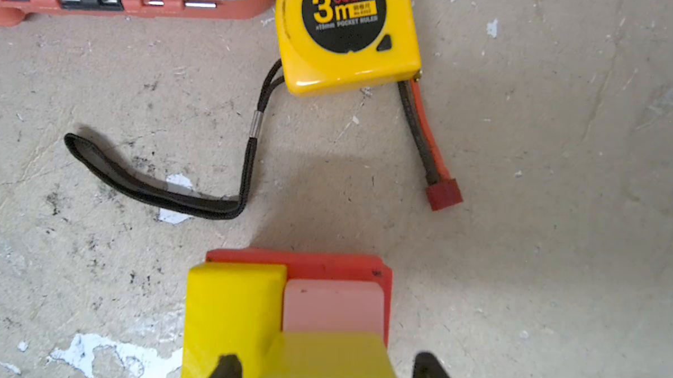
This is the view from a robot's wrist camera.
Suppose a gust pushed the yellow tape measure seen at column 348, row 19 leftward in the camera's view. Would that bring it nearer to the yellow bar seen at column 234, row 311 side to side?
yes
If the image's left-right axis were reversed, which side of the yellow bar seen at column 234, row 311 would the yellow tape measure seen at column 348, row 19 be on: left or right?
left
In pixel coordinates where y counts downward from the top row, which of the yellow tape measure seen at column 348, row 19 or the pink block seen at column 332, row 304 has the smaller y value?
the yellow tape measure
